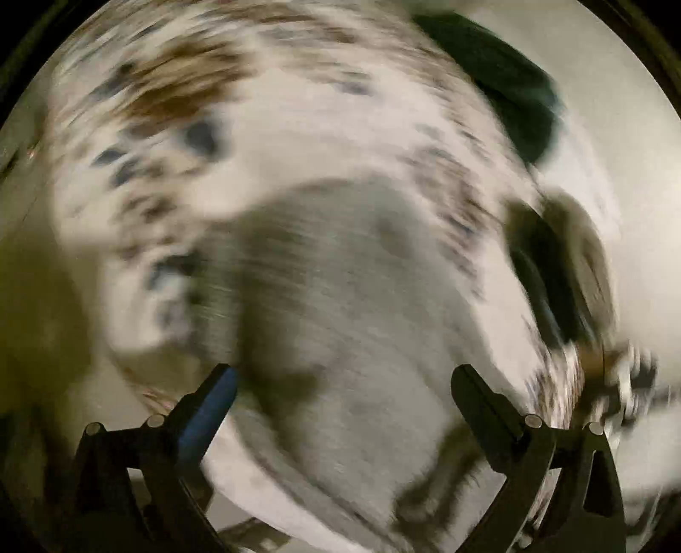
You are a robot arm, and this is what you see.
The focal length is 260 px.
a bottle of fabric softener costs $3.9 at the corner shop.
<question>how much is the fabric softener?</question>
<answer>the fabric softener costs $3.9.</answer>
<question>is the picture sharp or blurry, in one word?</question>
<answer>blurry</answer>
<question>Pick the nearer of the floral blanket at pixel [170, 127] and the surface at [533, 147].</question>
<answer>The floral blanket at pixel [170, 127]</answer>
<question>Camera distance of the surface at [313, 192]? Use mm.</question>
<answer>190 millimeters</answer>
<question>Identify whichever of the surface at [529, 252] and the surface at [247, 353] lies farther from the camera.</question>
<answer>The surface at [529, 252]</answer>
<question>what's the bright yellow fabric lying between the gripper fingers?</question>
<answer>it's grey, not yellow</answer>
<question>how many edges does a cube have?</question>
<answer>a cube has 12 edges.</answer>
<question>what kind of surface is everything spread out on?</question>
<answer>it's a pale fabric surface with a brown and blue floral pattern.</answer>
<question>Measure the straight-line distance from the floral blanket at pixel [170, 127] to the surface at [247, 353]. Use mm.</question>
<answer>209 millimeters</answer>
